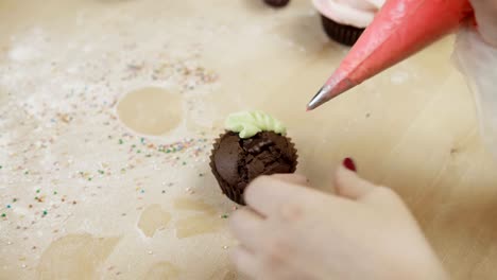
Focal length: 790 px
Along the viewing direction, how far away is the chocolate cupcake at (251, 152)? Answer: 0.488m
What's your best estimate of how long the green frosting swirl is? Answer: 0.038m
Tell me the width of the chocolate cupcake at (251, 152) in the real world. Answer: 0.052m
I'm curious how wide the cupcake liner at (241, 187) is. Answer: 0.053m
